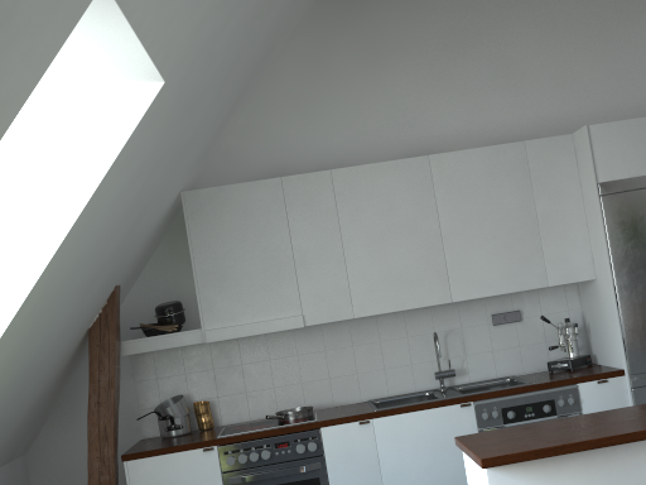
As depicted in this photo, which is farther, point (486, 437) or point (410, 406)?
point (410, 406)

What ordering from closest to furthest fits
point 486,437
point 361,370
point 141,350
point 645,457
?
point 645,457 < point 486,437 < point 141,350 < point 361,370

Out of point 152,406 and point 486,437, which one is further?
point 152,406

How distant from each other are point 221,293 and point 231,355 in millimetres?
603

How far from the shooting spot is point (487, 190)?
22.2 ft

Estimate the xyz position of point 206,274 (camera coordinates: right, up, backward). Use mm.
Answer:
(-687, -191, -6696)

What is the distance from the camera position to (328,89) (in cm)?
724

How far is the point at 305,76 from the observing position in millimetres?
7241

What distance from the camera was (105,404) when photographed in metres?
6.49

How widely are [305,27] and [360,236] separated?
4.90 ft

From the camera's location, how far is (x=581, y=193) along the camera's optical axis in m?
6.76

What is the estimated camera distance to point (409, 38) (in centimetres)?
727

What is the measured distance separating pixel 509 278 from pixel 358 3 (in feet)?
6.75

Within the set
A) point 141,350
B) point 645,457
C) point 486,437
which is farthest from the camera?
point 141,350

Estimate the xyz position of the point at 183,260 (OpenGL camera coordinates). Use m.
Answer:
(-0.88, -0.12, -7.16)

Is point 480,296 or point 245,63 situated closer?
point 245,63

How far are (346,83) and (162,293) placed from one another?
1779mm

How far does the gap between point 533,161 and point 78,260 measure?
115 inches

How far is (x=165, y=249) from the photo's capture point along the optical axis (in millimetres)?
7162

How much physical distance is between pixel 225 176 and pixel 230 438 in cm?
174

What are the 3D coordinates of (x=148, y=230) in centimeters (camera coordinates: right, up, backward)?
(-99, 7, -647)

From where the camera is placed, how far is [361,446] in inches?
251

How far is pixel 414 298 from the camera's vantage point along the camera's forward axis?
22.0 feet
